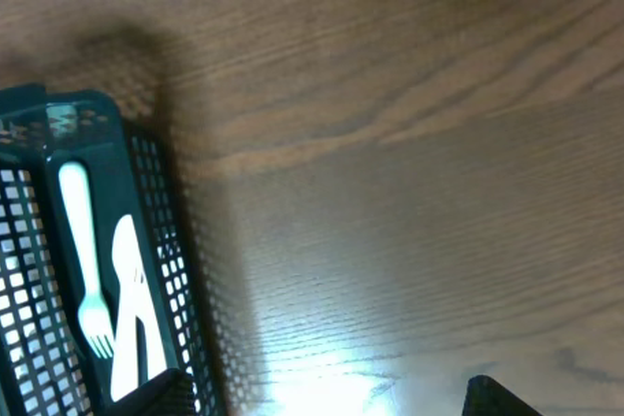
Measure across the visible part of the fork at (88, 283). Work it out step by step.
Actual span ≈ 15.7 cm
Edge pixels: (69, 162), (100, 358)
Apparent span = sqrt((100 - 69)^2 + (358 - 162)^2) = 198 px
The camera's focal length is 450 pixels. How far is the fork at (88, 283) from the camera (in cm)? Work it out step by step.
Distance = focal length * actual span / apparent span = 450 * 15.7 / 198 = 35.7 cm
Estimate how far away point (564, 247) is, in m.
0.324
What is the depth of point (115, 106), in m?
0.256
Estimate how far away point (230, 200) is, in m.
0.342
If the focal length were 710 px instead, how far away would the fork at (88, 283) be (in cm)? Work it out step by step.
Distance = focal length * actual span / apparent span = 710 * 15.7 / 198 = 56.3 cm
